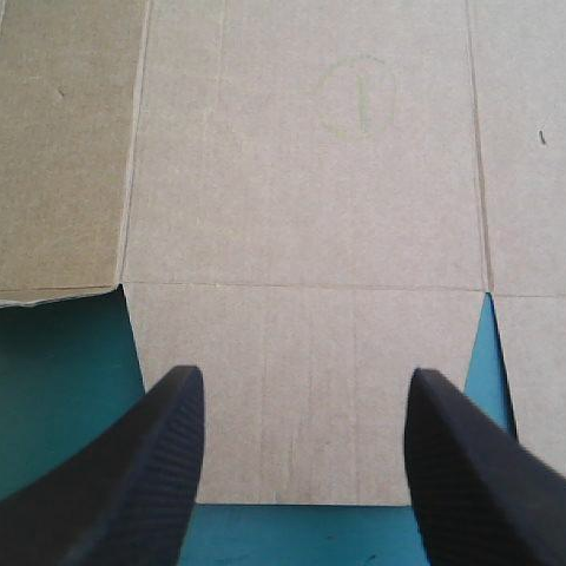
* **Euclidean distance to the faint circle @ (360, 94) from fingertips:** 24.0 cm.
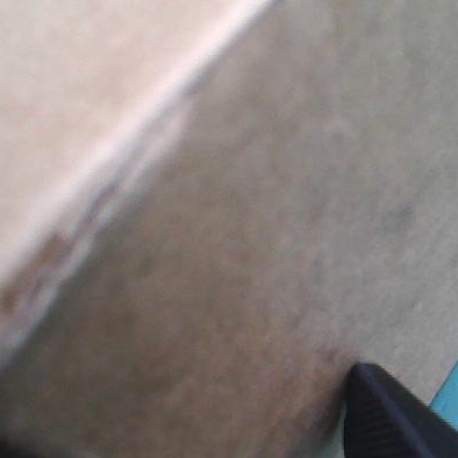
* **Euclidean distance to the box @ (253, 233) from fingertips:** 6.4 cm.
